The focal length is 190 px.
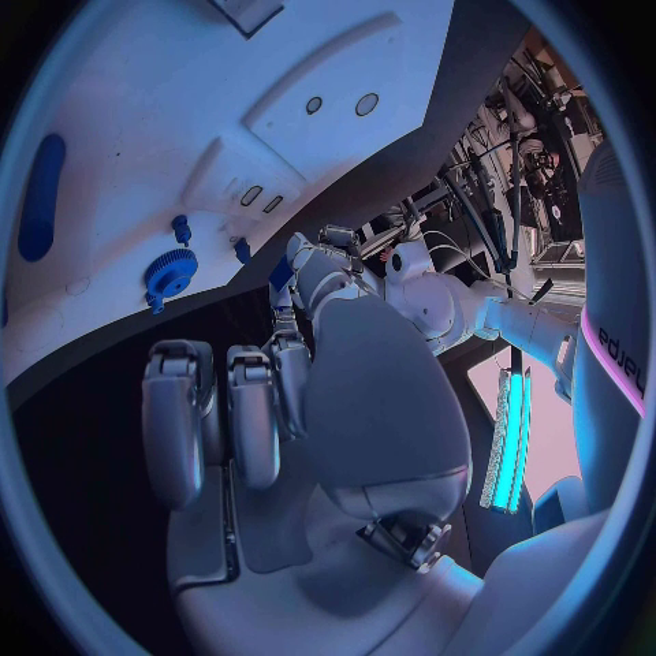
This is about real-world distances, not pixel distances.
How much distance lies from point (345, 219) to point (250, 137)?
34.3cm

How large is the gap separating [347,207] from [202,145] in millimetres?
310

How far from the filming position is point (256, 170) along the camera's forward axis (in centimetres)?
11.9

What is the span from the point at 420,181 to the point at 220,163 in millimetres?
500

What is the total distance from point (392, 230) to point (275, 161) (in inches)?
59.92

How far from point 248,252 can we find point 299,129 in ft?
0.495

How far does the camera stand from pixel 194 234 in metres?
0.147

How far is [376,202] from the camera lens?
1.343ft

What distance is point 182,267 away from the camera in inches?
6.09

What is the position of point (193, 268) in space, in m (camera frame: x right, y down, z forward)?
(-0.144, -0.054, 0.171)

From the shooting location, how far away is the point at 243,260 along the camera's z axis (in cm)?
22.4

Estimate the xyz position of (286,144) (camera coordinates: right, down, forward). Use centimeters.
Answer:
(-2.8, -11.2, 11.1)

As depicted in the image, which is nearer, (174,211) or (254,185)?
(174,211)

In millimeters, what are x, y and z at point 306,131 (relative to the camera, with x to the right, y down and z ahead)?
(-12, -120, 109)

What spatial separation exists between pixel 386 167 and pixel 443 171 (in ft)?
1.159

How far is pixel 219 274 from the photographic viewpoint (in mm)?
269

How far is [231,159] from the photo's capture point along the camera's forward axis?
0.096m

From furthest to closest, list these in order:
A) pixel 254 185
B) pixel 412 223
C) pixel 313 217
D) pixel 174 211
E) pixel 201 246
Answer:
pixel 412 223 > pixel 313 217 > pixel 201 246 > pixel 254 185 > pixel 174 211

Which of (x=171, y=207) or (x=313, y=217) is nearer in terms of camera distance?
(x=171, y=207)

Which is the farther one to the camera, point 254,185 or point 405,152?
point 405,152

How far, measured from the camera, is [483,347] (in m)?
2.080

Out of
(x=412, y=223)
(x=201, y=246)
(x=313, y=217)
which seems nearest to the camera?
(x=201, y=246)

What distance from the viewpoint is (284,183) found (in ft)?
0.517
